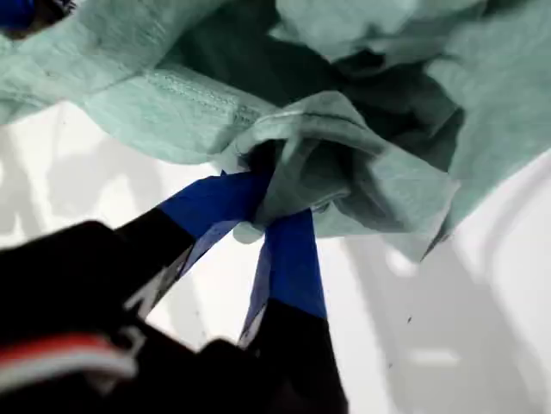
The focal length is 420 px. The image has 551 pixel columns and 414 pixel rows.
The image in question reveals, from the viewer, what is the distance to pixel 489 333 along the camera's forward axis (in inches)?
7.40

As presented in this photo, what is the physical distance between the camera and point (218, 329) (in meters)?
0.271

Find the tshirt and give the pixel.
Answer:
[388,190]

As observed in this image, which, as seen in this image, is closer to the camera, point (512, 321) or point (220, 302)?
point (512, 321)

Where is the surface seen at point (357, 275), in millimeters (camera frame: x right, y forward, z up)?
(43, 212, -34)

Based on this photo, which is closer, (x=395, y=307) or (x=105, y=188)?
(x=395, y=307)

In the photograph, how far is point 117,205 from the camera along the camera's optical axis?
0.303 meters

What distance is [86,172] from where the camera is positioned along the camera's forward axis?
1.017ft

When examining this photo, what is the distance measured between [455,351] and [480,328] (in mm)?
17

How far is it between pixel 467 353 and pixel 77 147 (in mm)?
280

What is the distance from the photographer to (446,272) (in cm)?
19.1

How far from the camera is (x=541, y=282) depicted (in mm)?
174

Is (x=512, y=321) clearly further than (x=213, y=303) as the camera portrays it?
No

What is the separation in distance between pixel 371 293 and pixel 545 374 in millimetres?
78

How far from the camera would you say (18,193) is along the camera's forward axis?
369 millimetres

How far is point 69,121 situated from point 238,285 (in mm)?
177

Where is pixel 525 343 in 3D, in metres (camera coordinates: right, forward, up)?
(0.107, 0.180, -0.058)

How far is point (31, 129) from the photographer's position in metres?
0.333
